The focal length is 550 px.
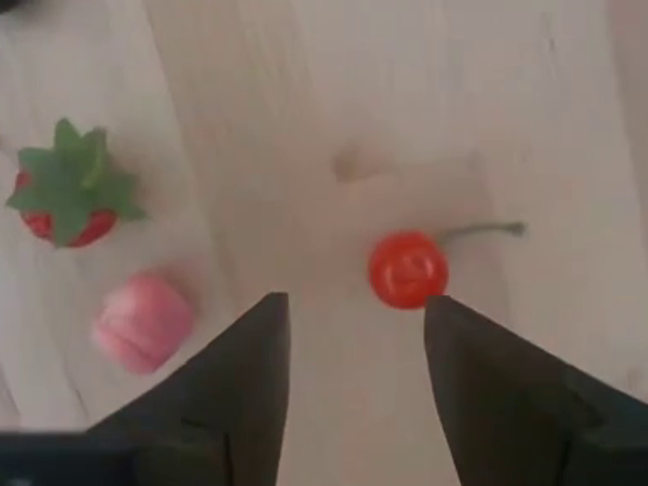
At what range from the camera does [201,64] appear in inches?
7.11

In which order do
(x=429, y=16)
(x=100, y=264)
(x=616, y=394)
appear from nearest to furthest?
(x=616, y=394) → (x=429, y=16) → (x=100, y=264)

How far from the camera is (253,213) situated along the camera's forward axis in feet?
0.62

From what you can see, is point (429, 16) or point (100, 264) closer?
point (429, 16)

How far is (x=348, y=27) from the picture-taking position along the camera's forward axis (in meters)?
0.17

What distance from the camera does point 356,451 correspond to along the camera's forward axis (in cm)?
20.2

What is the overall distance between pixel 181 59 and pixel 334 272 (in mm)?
89

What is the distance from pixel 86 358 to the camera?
0.665 feet

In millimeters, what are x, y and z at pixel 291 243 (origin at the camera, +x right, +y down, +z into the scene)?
(-12, 0, 190)

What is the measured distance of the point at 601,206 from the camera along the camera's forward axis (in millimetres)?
181

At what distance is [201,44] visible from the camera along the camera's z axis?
0.18 meters

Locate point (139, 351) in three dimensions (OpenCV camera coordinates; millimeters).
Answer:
(-59, 35, 174)

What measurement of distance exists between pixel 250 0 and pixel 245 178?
0.189ft

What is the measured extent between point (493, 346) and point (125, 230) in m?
0.15

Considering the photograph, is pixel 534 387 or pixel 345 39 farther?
pixel 345 39

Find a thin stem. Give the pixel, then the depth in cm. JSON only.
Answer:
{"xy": [480, 230], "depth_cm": 18.5}

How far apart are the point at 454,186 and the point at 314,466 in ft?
0.38

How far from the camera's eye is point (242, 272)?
19.2cm
